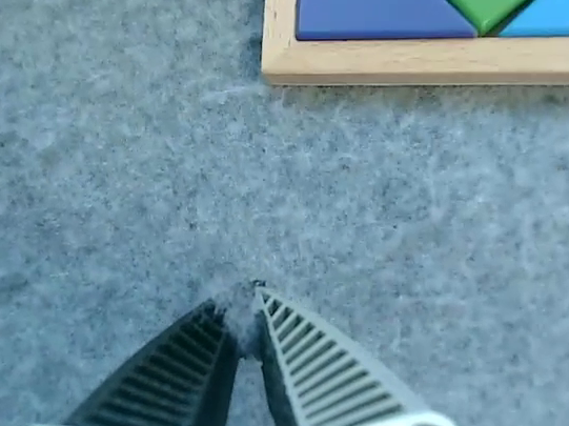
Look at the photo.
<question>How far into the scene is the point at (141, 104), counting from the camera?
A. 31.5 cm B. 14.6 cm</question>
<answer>B</answer>
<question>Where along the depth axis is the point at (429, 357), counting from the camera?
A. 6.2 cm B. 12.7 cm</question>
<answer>B</answer>
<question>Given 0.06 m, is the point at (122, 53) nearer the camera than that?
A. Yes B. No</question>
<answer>B</answer>
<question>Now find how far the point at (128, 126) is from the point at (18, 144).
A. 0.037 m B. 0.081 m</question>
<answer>A</answer>
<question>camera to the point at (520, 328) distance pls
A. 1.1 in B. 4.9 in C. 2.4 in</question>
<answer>B</answer>
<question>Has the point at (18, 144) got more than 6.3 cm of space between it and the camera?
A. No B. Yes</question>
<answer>B</answer>
